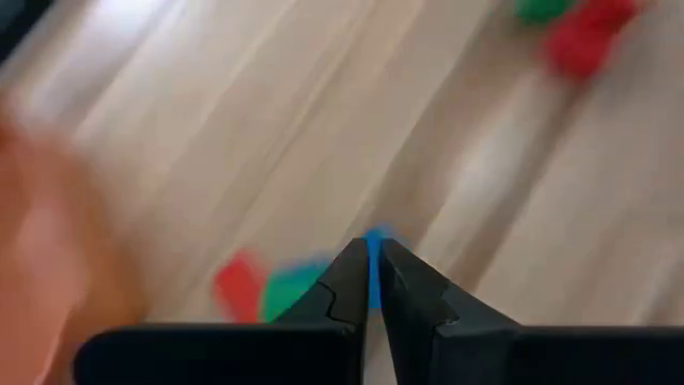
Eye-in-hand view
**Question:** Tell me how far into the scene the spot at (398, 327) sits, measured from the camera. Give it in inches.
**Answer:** The distance from the camera to the spot at (398, 327) comes out to 3 in.

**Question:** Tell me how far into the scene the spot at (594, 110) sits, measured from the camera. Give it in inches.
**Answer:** The distance from the camera to the spot at (594, 110) comes out to 9 in.

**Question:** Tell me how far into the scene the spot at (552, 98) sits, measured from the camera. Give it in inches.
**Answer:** The distance from the camera to the spot at (552, 98) comes out to 9 in.

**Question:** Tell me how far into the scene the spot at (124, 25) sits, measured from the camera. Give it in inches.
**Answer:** The distance from the camera to the spot at (124, 25) comes out to 11 in.

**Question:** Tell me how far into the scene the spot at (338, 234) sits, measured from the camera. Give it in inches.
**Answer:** The distance from the camera to the spot at (338, 234) comes out to 9 in.

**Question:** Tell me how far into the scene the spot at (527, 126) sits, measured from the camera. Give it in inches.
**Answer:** The distance from the camera to the spot at (527, 126) comes out to 9 in.

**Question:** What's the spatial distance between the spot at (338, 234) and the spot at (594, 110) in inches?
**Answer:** The spot at (338, 234) and the spot at (594, 110) are 8 in apart.

